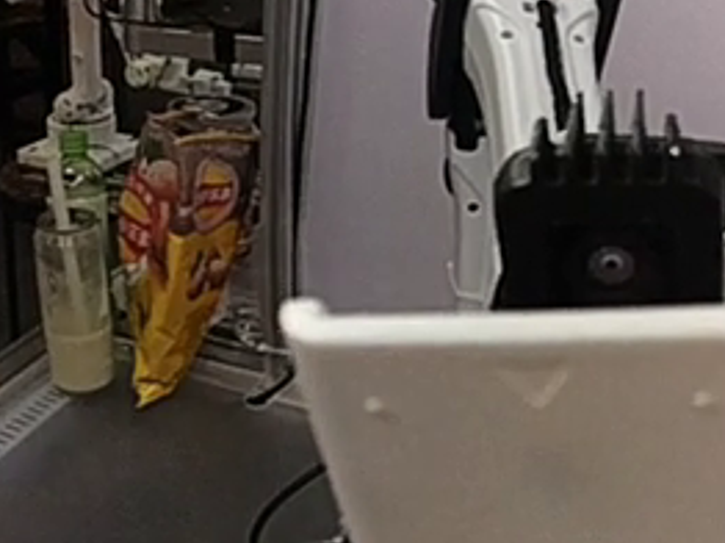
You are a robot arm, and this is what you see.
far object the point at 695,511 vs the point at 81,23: point at 81,23
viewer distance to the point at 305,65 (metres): 0.803
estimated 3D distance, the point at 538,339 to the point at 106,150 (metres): 0.952
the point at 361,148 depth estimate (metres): 0.822
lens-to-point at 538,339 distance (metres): 0.050
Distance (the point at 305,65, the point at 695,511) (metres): 0.776
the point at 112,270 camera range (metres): 0.902
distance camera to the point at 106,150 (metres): 0.952
